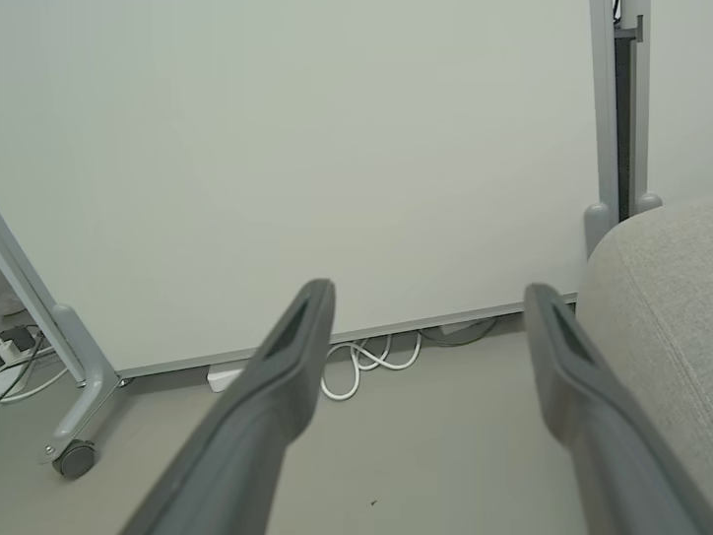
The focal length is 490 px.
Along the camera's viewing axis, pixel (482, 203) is 74 centimeters out.
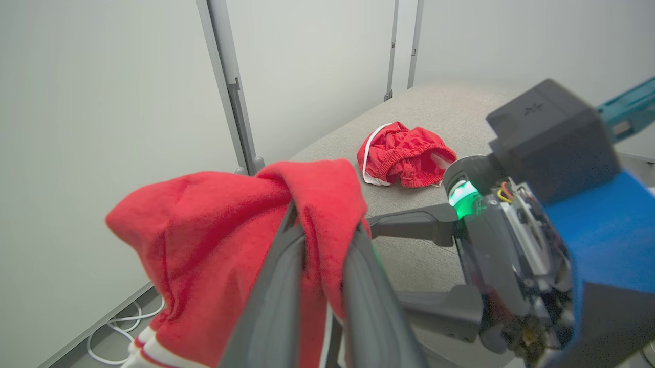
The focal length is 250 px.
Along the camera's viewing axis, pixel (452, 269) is 36 centimeters out.
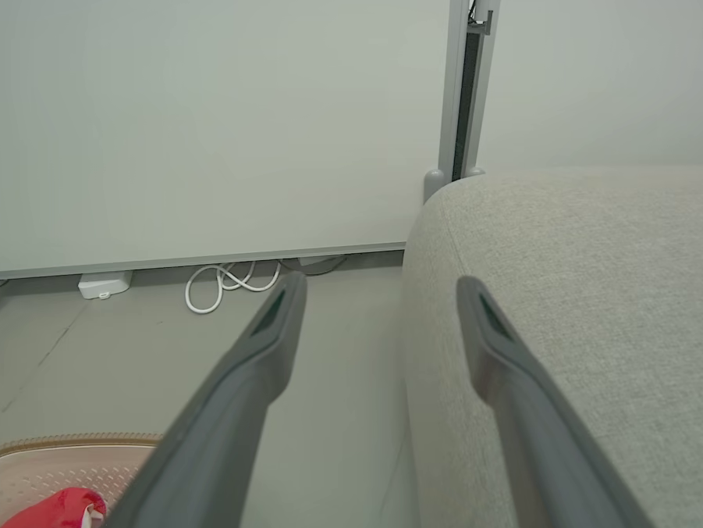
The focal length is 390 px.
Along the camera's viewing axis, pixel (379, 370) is 65 centimeters out.
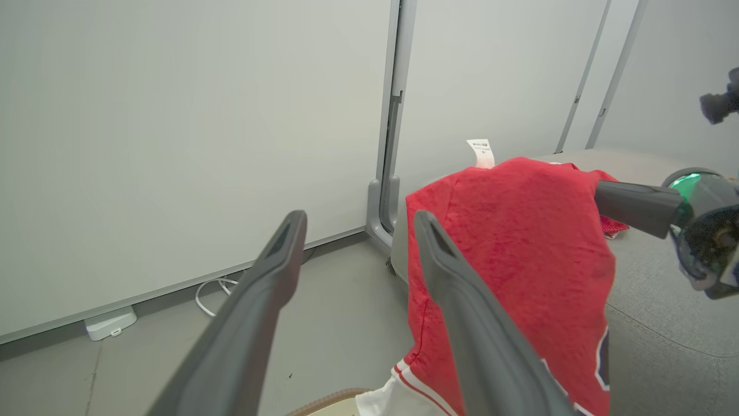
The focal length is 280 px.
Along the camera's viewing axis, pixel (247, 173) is 65 centimeters out.
